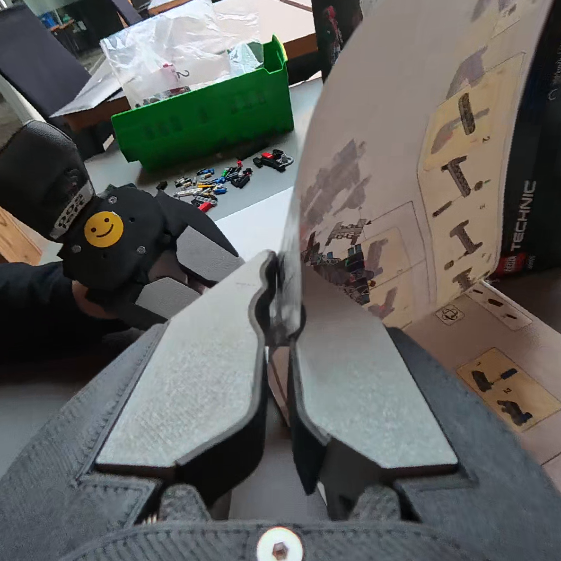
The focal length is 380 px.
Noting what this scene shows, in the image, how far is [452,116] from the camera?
0.12m

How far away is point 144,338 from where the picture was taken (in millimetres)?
91

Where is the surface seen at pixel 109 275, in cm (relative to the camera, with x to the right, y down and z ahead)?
(-10.9, -0.3, 24.1)

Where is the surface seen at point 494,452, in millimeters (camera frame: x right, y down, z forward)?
(37, 30, 66)

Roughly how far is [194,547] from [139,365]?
0.04 metres

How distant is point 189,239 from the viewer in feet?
0.83

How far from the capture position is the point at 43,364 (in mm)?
376

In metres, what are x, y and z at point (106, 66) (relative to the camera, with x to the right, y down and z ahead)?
(-0.487, -0.592, 1.077)

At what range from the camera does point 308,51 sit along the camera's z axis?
2.559ft

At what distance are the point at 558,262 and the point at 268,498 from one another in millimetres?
277

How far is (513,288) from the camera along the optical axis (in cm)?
30.1

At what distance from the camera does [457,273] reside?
0.18 m

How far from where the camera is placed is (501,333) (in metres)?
0.27

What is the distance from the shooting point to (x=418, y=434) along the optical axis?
6.9cm
